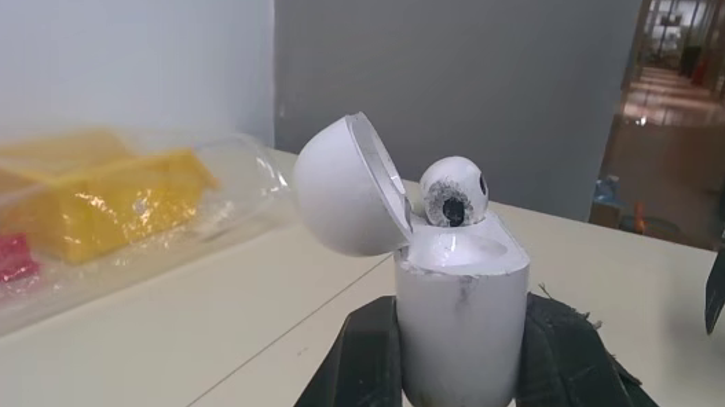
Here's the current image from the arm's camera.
Hey, how wide's the lid at (351, 197)? Tell me briefly.
1.5 centimeters, roughly.
What distance separates the lid at (351, 197) from the camera? Answer in a sentence.
The camera is 7.3 centimeters from the lid at (351, 197).
